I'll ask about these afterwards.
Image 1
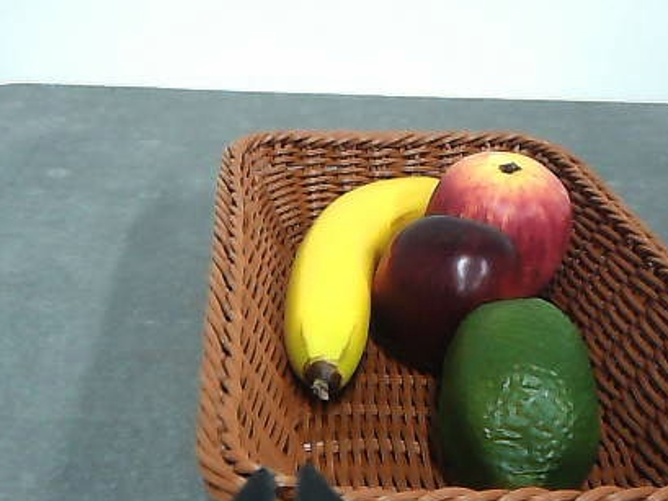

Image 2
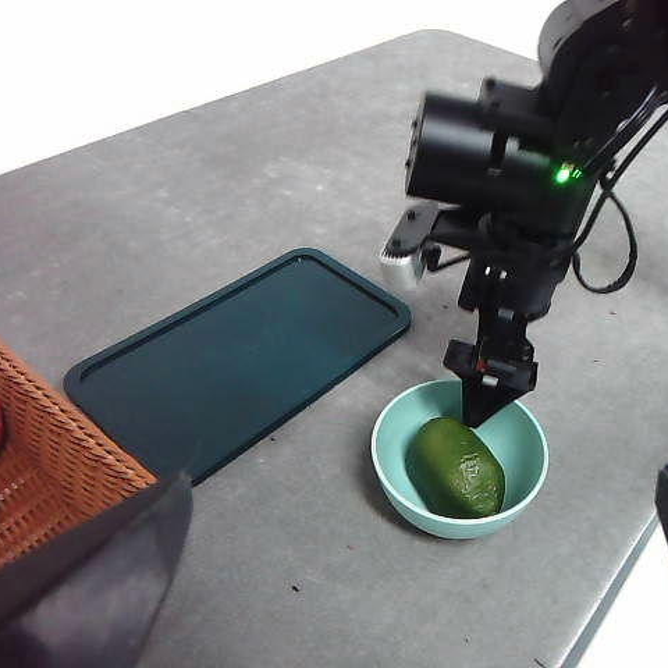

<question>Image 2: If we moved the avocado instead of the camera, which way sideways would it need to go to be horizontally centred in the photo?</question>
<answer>left</answer>
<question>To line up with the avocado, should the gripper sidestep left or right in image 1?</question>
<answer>right</answer>
